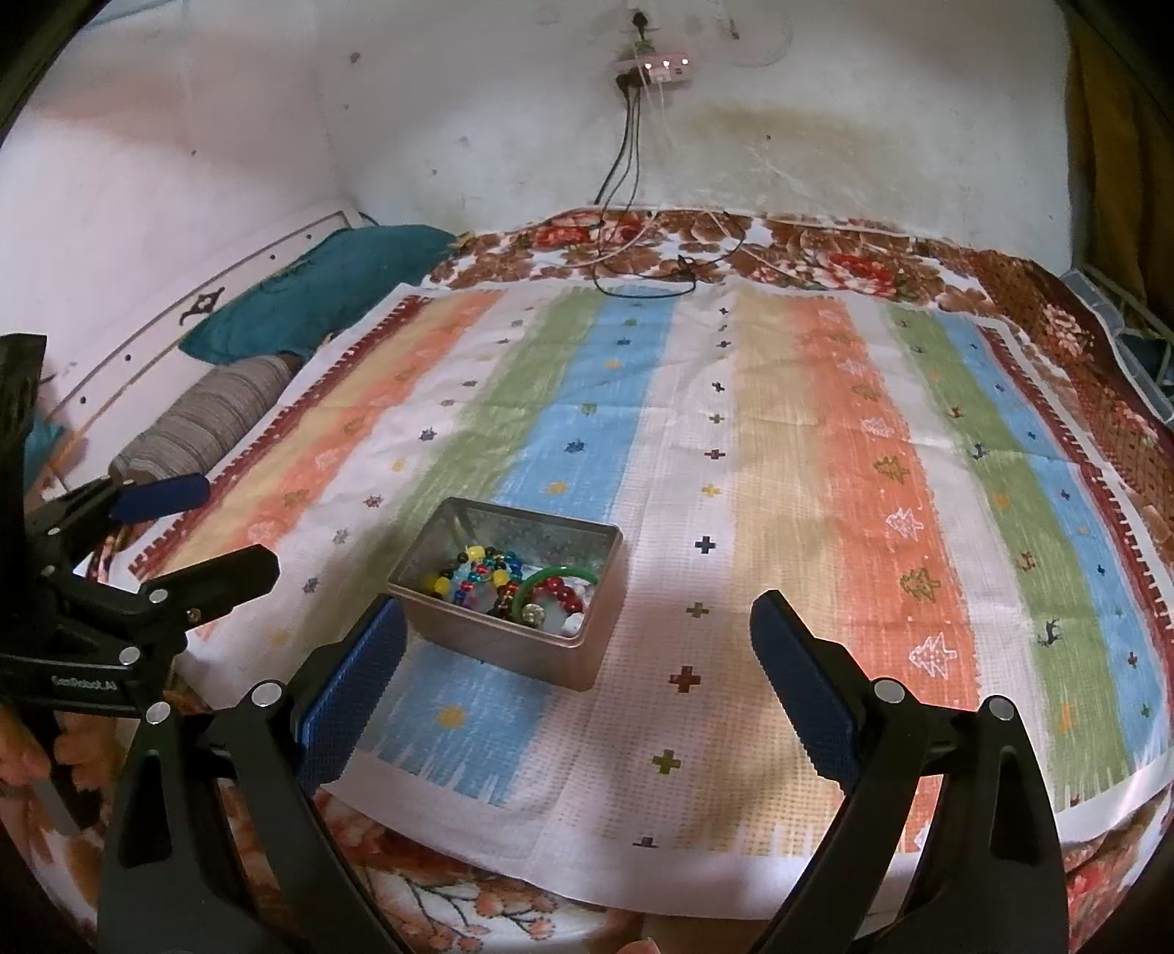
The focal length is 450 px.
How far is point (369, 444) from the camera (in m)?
0.512
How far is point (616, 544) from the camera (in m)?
0.286
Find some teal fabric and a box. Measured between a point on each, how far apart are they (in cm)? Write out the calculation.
Teal fabric: pixel (332, 286), depth ≈ 78.9 cm
Box: pixel (540, 538), depth ≈ 32.8 cm
Gap across the image ≈ 68.2 cm
Depth gap = 78.9 - 32.8 = 46.1 cm
Distance = √(gap across the image² + depth gap²) = √(68.2² + 46.1²) = 82.3 cm
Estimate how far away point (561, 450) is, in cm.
46.5
